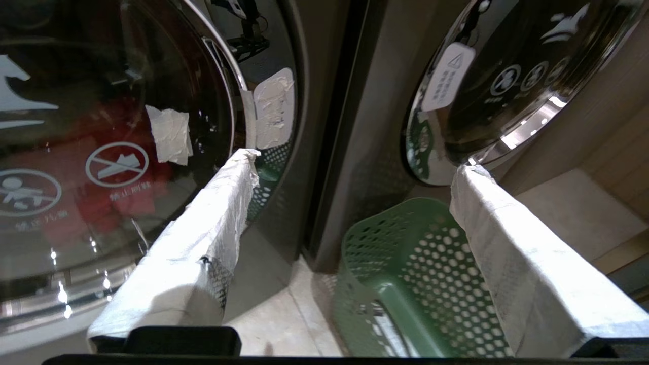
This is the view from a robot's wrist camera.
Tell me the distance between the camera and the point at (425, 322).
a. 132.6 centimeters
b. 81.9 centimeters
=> b
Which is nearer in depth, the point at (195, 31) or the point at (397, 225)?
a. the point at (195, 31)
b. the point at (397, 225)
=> a
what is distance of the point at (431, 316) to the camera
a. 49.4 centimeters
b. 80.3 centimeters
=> b
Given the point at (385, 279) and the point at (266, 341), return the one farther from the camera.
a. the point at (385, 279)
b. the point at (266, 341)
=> a
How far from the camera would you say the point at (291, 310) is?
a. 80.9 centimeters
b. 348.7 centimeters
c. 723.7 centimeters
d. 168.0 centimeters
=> a
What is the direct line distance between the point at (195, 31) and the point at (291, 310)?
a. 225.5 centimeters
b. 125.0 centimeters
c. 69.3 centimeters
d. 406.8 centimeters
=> c
